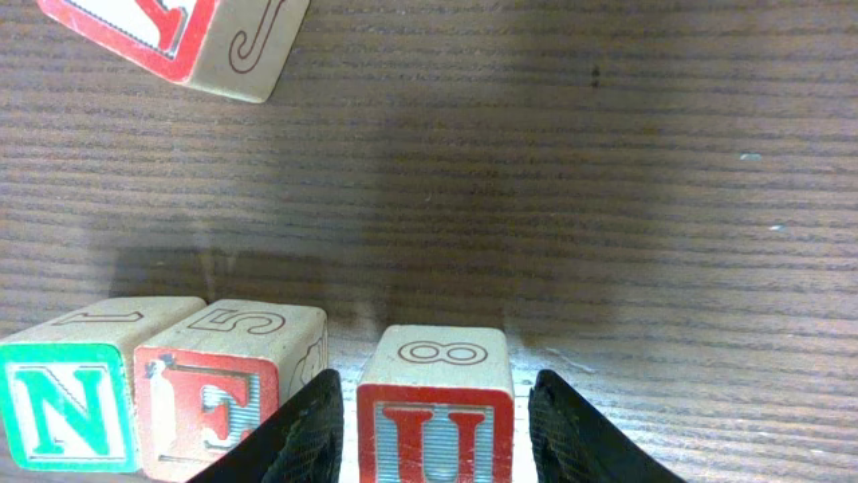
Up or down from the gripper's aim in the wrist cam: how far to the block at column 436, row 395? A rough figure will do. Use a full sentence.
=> The up/down move of the end effector in its own frame that lines it up with the block at column 436, row 395 is 0.01 m up.
